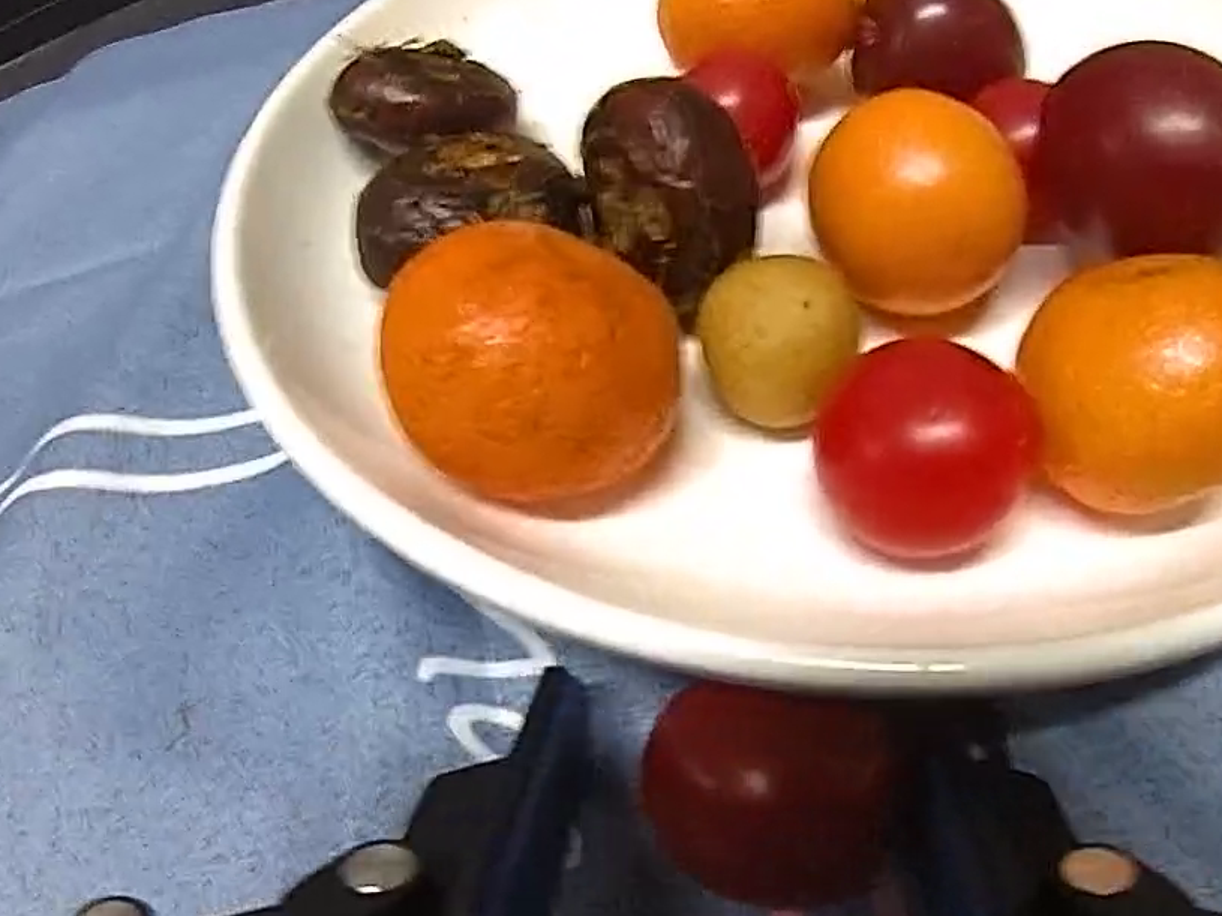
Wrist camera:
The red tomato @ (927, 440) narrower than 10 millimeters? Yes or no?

No

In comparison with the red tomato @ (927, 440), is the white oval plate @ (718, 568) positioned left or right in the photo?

left

